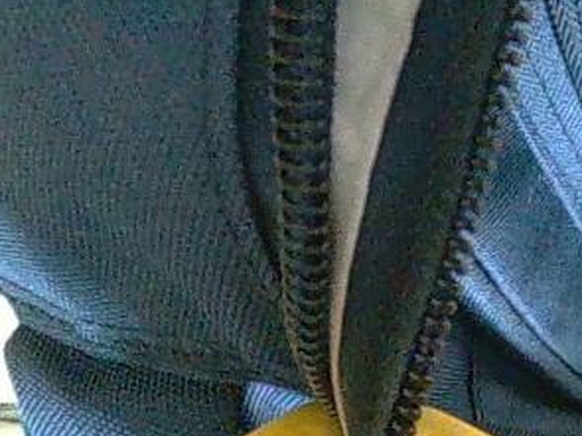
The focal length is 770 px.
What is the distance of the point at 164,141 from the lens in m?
0.081

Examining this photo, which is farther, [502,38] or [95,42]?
[95,42]

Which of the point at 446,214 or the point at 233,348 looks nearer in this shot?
the point at 446,214

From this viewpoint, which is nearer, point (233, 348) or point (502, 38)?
point (502, 38)

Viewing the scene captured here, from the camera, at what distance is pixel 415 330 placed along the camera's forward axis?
0.065m

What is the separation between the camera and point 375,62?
0.068 m

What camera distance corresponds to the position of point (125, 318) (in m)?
0.094

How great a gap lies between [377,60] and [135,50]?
26 mm

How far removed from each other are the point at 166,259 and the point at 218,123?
0.018m

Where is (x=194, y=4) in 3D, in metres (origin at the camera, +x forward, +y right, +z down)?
(0.074, -0.009, -0.020)

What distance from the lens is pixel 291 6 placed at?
0.211 ft

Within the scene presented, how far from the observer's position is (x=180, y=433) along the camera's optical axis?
0.332 feet

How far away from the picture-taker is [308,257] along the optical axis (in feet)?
0.241

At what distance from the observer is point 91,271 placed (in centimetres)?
9.2

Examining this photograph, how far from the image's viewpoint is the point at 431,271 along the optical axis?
6.3 centimetres

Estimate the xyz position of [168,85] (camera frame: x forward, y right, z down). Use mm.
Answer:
(78, -12, -13)

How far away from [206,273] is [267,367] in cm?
1.4

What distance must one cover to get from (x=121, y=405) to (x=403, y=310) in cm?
5.1

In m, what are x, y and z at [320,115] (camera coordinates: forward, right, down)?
(0.068, 0.003, -0.009)

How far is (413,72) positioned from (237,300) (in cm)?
3.4
